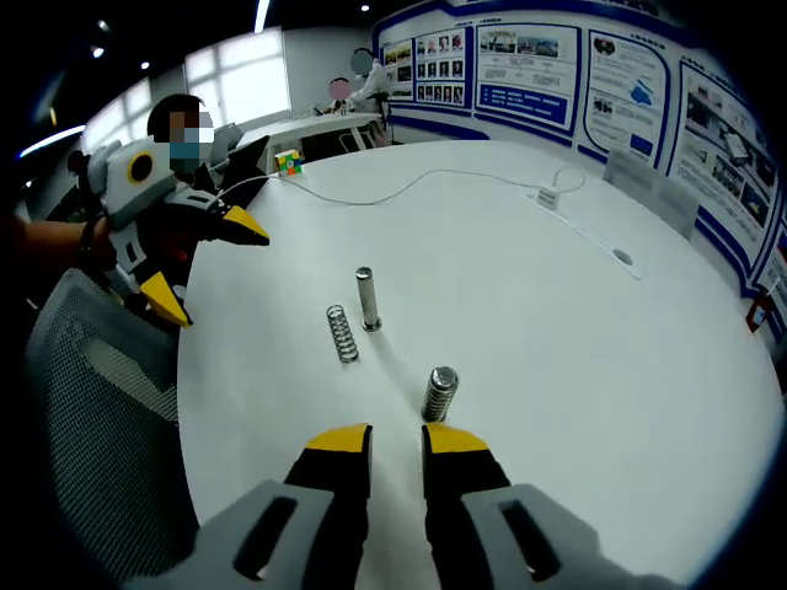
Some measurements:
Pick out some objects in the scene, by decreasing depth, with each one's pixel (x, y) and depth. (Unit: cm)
1. colorful puzzle cube: [289, 162], 53.2 cm
2. metal spring: [347, 350], 19.9 cm
3. silver metal pin: [364, 278], 17.5 cm
4. metal spring: [435, 406], 13.9 cm
5. metal bolt with spring: [443, 382], 12.1 cm

